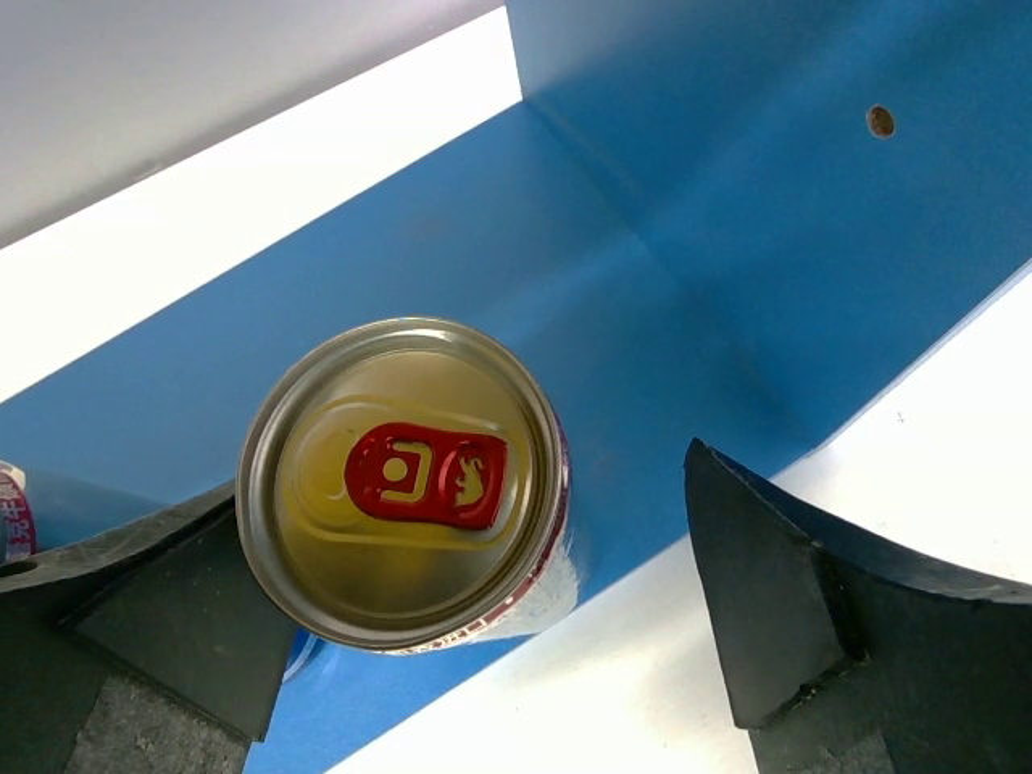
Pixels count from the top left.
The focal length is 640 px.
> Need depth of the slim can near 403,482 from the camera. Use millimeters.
93 mm
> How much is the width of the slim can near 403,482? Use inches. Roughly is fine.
2 in
